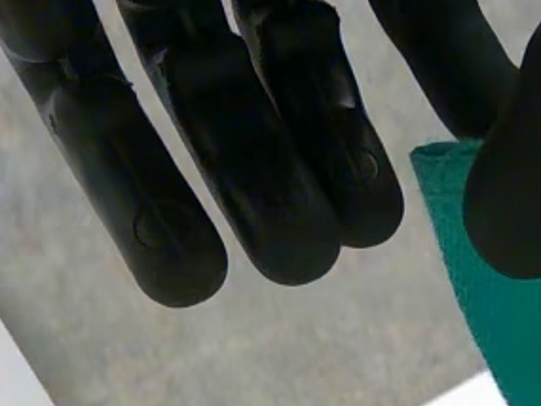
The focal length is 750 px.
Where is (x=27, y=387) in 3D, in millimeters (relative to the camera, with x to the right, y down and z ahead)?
(-188, 145, 598)

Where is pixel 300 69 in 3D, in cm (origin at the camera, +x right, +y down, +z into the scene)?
(0.6, -2.4, 14.2)

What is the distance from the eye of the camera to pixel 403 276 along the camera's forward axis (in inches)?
24.15

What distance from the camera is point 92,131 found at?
12.7 centimetres

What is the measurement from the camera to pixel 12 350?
610mm

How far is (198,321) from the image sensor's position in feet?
2.054

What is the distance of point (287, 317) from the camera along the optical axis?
0.621 metres

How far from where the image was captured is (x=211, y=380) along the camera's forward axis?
625 millimetres

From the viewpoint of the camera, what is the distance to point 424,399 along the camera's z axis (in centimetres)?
61.0

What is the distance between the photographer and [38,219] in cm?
63.6

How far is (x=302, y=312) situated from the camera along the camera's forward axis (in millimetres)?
619
